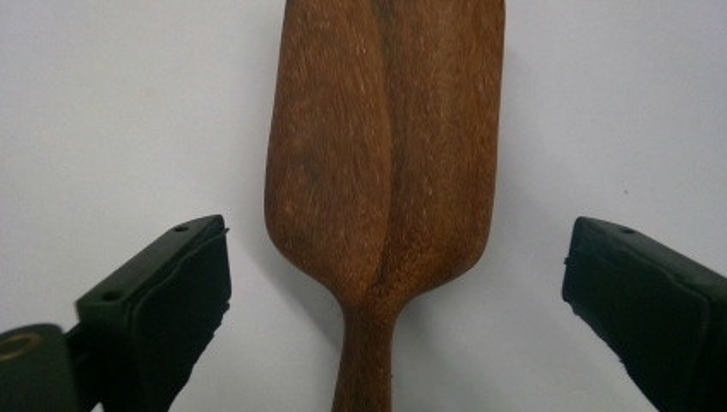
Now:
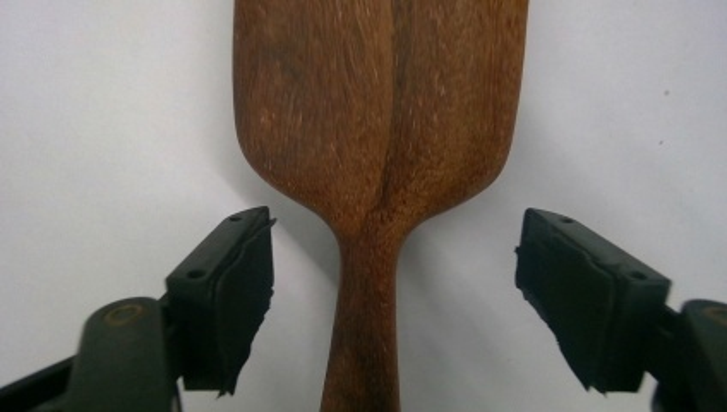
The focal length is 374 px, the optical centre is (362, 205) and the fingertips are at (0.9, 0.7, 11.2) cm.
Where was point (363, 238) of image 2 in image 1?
[364, 309]
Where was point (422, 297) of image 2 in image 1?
[419, 367]
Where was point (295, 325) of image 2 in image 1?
[303, 391]
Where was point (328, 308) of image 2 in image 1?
[331, 373]
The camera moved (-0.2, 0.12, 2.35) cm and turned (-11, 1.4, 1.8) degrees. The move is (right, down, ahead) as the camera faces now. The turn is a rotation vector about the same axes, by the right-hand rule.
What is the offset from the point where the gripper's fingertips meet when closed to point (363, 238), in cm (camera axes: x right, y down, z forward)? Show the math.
Same point in image 1: (364, 309)
Lens distortion: small
Without the rotation = (364, 309) rotated by (11, -1.4, -1.8) degrees = (357, 235)
Shift in x = 357 - 363 = -6 px, too small to triangulate
Estimated depth: about 10.3 cm
Right of the camera = (x - centre x) * depth / focal length = (363 - 362) * 10.3 / 374 = 0.0 cm
Down from the camera = (y - centre y) * depth / focal length = (238 - 205) * 10.3 / 374 = 0.9 cm
From the fingertips = (right, down, depth) - fingertips = (0.0, 0.9, 10.3) - (0.9, 0.7, 11.2) = (-0.9, 0.2, -0.9) cm
Is that point where the fingertips would close? yes
